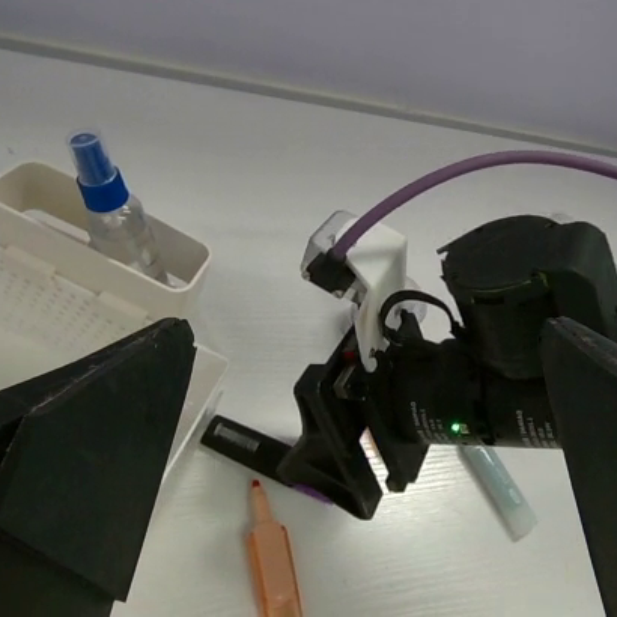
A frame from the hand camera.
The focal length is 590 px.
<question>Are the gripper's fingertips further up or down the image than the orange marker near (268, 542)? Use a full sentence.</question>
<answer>In the image, the gripper's fingertips appear further up.</answer>
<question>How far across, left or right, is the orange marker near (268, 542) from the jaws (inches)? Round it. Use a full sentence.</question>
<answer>The sideways correction needed to align the end effector with the orange marker near (268, 542) is 3in left.</answer>
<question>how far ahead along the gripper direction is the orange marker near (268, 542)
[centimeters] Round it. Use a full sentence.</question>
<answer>The forward distance from the fingertips along the gripper's axis to the orange marker near (268, 542) is 2cm.</answer>
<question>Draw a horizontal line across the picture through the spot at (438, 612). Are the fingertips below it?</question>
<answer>No.</answer>
